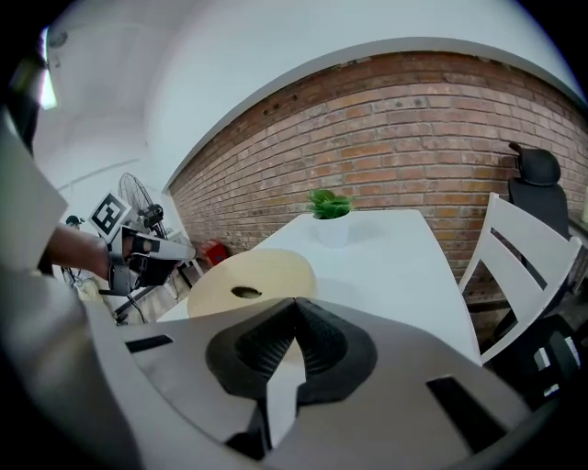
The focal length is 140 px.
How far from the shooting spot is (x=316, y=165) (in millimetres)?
656

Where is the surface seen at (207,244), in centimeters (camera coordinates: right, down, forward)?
(-104.1, 15.0, 149.0)

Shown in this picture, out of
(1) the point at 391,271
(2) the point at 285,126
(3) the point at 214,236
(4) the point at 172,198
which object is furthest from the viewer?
(4) the point at 172,198

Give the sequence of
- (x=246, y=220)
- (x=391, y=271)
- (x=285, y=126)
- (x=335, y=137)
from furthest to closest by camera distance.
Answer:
(x=246, y=220), (x=285, y=126), (x=335, y=137), (x=391, y=271)

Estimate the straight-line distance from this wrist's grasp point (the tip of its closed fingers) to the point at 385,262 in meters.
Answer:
0.284

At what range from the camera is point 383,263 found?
0.946ft

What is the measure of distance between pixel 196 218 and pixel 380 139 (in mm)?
2092

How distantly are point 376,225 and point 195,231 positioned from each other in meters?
2.300

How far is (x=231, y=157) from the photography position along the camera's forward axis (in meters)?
0.894

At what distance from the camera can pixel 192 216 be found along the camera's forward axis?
1.692m

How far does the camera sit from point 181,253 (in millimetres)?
191

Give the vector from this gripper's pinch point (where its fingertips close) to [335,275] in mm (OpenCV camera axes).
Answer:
(100, 47, 195)

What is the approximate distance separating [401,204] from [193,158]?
1.749 m

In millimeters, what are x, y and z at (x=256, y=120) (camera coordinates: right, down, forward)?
(-227, -662, 683)

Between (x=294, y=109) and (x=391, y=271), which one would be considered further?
(x=294, y=109)

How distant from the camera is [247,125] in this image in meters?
0.723

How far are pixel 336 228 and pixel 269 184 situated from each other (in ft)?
2.040

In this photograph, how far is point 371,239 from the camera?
395mm

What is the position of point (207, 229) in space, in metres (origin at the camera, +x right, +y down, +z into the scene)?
(-1.104, -0.038, 1.584)

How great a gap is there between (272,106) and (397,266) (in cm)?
90.6

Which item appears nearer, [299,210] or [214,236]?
[299,210]

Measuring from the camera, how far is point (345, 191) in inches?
25.30

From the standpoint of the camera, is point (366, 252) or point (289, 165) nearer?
point (366, 252)

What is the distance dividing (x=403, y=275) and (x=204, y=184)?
1.601 meters

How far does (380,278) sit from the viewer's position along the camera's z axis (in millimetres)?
253

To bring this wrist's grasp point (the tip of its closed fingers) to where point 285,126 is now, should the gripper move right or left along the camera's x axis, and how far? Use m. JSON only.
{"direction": "left", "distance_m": 0.044}

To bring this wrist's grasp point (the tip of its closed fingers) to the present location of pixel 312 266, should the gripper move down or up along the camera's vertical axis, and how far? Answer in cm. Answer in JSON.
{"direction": "down", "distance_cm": 3.8}
